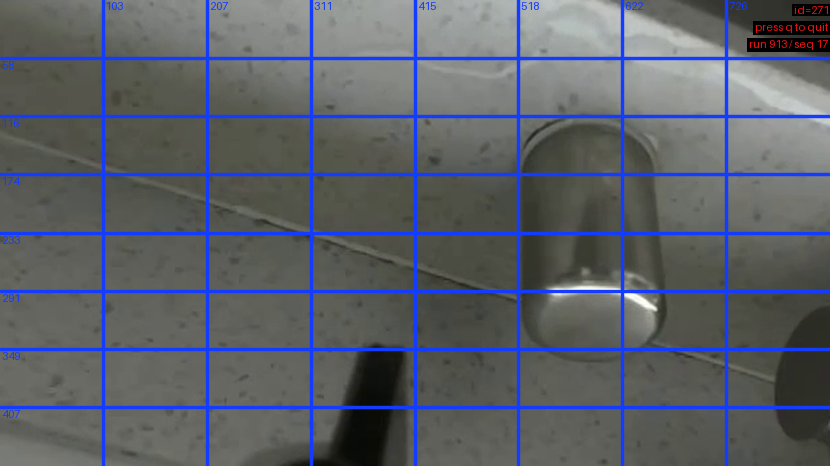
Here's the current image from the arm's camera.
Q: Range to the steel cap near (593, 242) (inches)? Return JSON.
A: {"answer_in": 10.9}
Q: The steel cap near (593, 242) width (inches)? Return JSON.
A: {"answer_in": 1.6}
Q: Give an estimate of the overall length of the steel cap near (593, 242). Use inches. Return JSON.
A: {"answer_in": 3.0}
